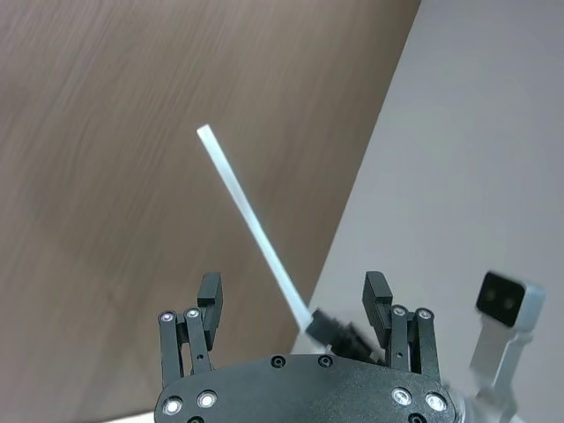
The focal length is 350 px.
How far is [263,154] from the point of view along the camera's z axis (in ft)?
1.88

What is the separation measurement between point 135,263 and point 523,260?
1.836 ft

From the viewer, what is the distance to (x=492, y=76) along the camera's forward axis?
23.30 inches

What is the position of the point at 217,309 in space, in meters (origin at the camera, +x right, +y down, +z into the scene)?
(-0.031, 0.049, 0.165)

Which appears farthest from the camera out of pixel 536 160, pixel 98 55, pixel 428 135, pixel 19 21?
pixel 428 135

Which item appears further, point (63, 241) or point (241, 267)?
point (241, 267)

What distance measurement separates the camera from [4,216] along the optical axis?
322mm

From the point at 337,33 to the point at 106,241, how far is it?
50.7 cm

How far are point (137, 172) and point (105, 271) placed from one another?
125 mm

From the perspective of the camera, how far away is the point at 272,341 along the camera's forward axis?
2.403 feet

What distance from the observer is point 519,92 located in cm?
55.8

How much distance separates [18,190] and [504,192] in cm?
65.0

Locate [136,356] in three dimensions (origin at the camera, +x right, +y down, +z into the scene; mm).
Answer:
(-198, 202, 464)

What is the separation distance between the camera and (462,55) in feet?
2.09

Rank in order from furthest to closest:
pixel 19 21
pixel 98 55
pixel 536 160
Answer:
pixel 536 160, pixel 98 55, pixel 19 21

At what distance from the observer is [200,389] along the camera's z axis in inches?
4.22

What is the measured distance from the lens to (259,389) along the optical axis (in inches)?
4.21

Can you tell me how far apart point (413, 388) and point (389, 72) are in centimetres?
80.2

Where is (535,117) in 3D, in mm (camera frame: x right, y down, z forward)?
(394, -139, 538)

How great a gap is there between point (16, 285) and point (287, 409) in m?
0.36

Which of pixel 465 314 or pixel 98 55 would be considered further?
pixel 465 314

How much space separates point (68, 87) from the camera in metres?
0.35

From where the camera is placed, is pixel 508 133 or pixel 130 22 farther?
pixel 508 133
